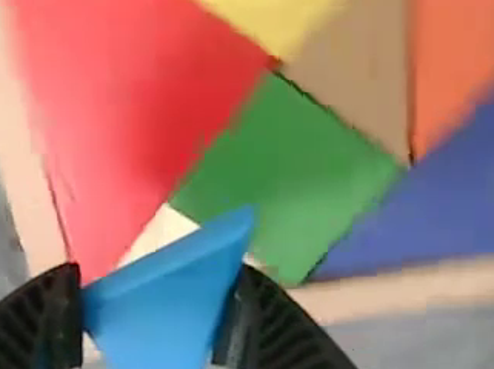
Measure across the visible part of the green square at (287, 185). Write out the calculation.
True size ≈ 3.8 cm
Edge pixels: (221, 133), (348, 233)
Size in pixels = √((348 - 221)² + (233 - 133)²) = 162 px
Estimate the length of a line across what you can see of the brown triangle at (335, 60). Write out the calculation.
True size ≈ 2.3 cm
Edge pixels: (294, 60), (407, 60)
Size in pixels = 407 - 294 = 113 px
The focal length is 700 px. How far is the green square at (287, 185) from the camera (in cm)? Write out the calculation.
Distance from the camera = focal length × true size / size in pixels = 700 × 3.8 / 162 = 16.4 cm
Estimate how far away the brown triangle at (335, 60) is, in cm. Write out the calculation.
Distance from the camera = focal length × true size / size in pixels = 700 × 2.3 / 113 = 14.2 cm
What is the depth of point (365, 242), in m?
0.164
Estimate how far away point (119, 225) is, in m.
0.166
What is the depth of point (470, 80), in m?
0.147
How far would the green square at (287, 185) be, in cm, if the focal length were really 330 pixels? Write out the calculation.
Distance from the camera = focal length × true size / size in pixels = 330 × 3.8 / 162 = 7.7 cm
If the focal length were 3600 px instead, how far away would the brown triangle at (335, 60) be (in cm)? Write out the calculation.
Distance from the camera = focal length × true size / size in pixels = 3600 × 2.3 / 113 = 73.3 cm
